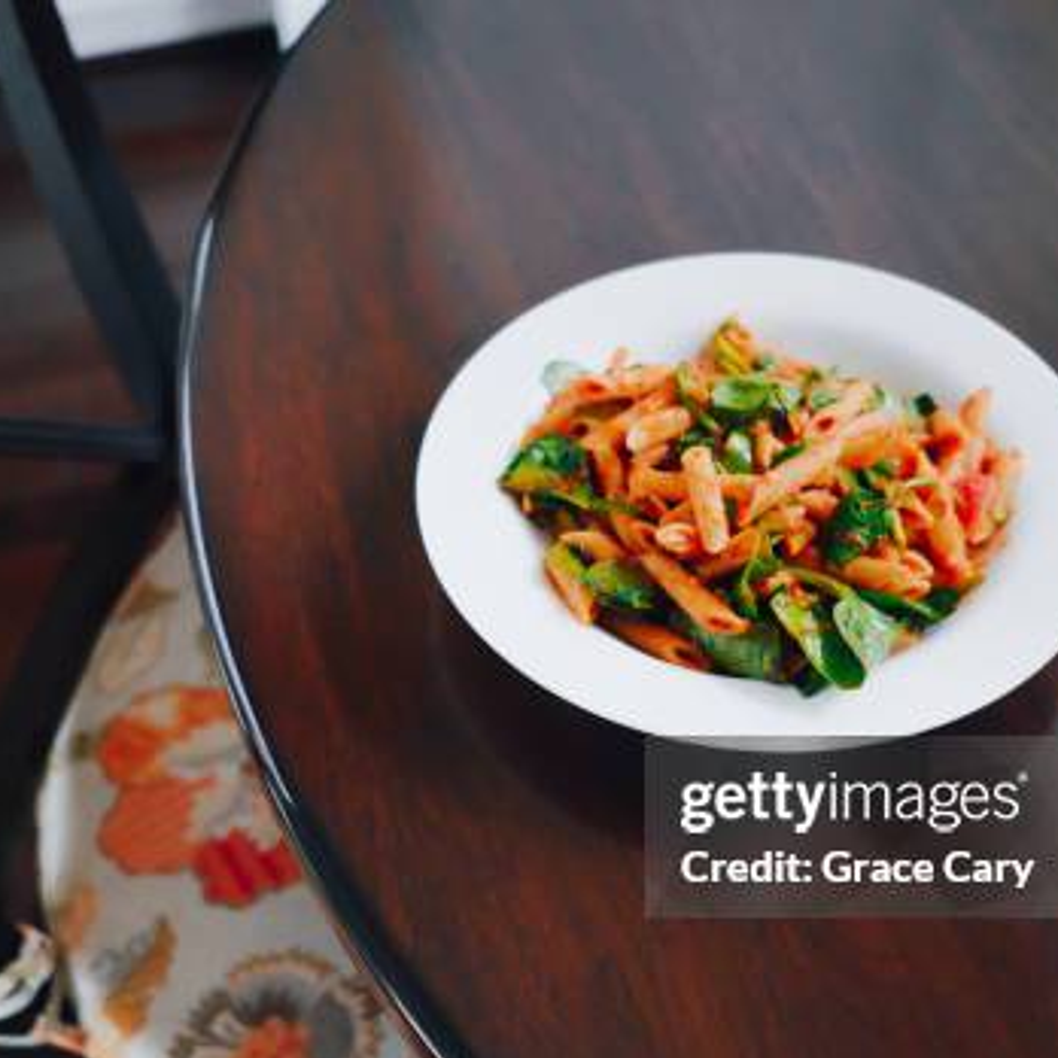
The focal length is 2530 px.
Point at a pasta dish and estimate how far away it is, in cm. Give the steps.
Location: (758, 509)
Endpoints: (503, 478), (1001, 533)
Size in the image = √((1001 − 503)² + (533 − 478)²) = 501 px
Physical size ≈ 19.9 cm
Distance = focal length × physical size ÷ size in the image = 2530 × 19.9 ÷ 501 = 100.5 cm
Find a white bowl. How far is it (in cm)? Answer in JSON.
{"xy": [813, 332], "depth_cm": 108.9}
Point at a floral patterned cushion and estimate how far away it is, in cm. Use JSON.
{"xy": [226, 940], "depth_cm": 120.7}
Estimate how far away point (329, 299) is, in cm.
114.8
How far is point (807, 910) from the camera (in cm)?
94.7
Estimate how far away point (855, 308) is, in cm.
108.7
